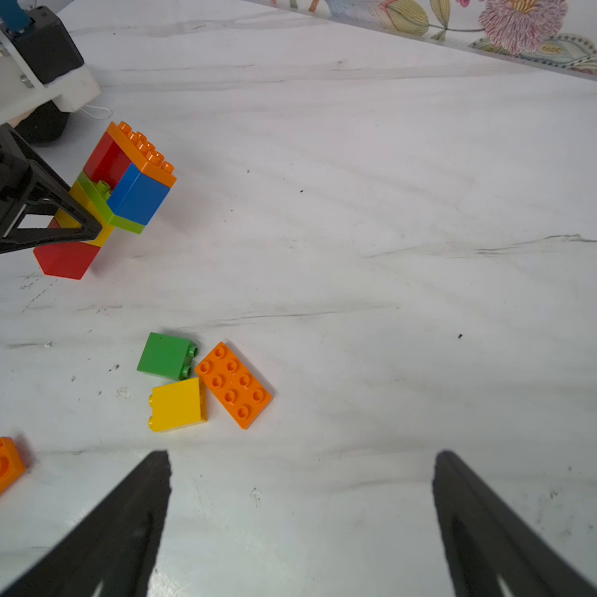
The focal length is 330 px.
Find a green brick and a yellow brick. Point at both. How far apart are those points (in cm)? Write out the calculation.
Green brick: at (167, 353), depth ~ 28.2 cm
Yellow brick: at (177, 401), depth ~ 26.4 cm
Gap across the image ~ 3.5 cm
Depth gap = 28.2 - 26.4 = 1.8 cm
Distance = sqrt(gap across the image**2 + depth gap**2) = sqrt(3.5**2 + 1.8**2) = 3.9 cm
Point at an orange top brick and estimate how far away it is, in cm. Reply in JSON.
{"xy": [138, 148], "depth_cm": 26.9}
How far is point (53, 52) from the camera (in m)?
0.217
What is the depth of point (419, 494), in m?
0.239
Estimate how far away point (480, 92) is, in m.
0.406
